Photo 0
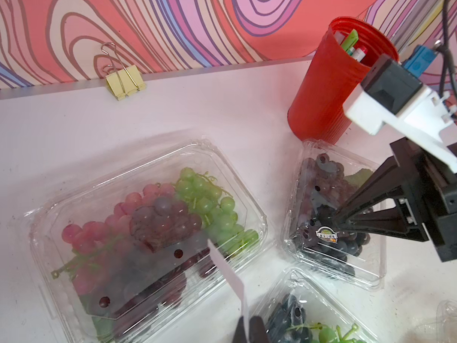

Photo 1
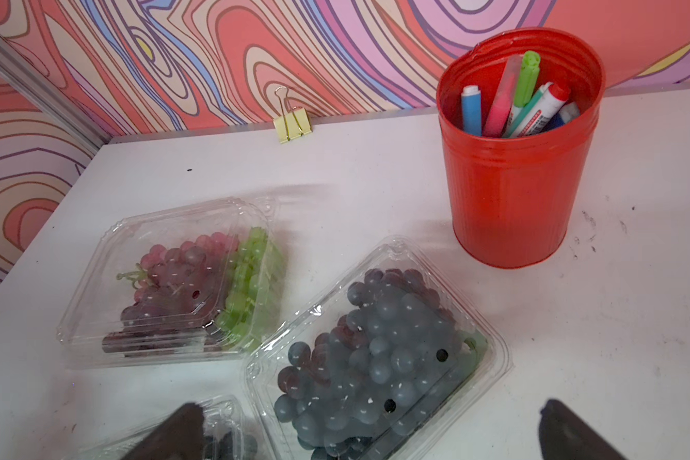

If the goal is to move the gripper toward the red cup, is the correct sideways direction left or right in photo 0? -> Right
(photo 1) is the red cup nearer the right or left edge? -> Right
